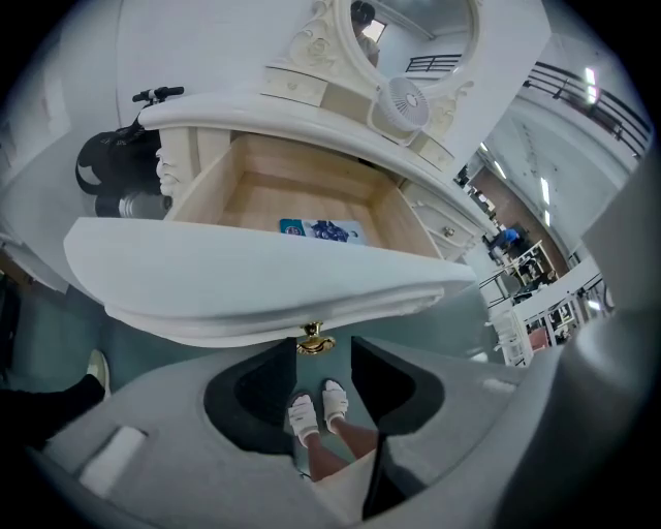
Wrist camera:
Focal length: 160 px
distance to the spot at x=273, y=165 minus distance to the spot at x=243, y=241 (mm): 194
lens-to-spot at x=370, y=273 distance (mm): 97
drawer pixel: x=258, y=279
